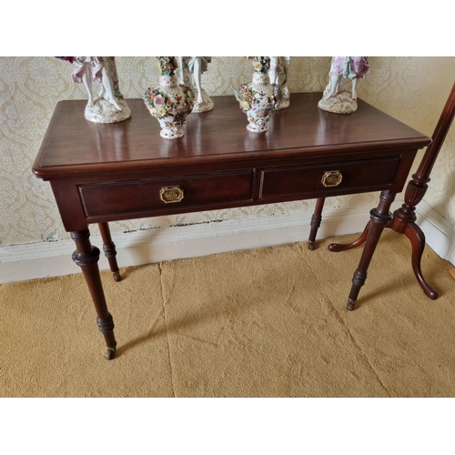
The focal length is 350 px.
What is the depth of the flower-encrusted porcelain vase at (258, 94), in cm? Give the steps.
Endpoints: (255, 56), (255, 133)
Physical span ~ 23.0 cm
Span in the image = 133 - 56 = 77 px
Depth = focal length * physical span / span in the image = 350 * 23.0 / 77 = 104.5 cm
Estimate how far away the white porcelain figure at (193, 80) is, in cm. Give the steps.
Endpoints: (193, 56), (197, 113)
Physical span ~ 19.5 cm
Span in the image = sqrt((197 - 193)**2 + (113 - 56)**2) = 57 px
Depth = focal length * physical span / span in the image = 350 * 19.5 / 57 = 119.7 cm
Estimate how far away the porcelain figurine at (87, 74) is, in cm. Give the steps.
Endpoints: (84, 56), (105, 123)
Physical span ~ 22.5 cm
Span in the image = sqrt((105 - 84)**2 + (123 - 56)**2) = 70 px
Depth = focal length * physical span / span in the image = 350 * 22.5 / 70 = 112.5 cm
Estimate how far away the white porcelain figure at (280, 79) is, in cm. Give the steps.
Endpoints: (279, 56), (278, 110)
Physical span ~ 19.5 cm
Span in the image = sqrt((279 - 278)**2 + (110 - 56)**2) = 54 px
Depth = focal length * physical span / span in the image = 350 * 19.5 / 54 = 126.4 cm
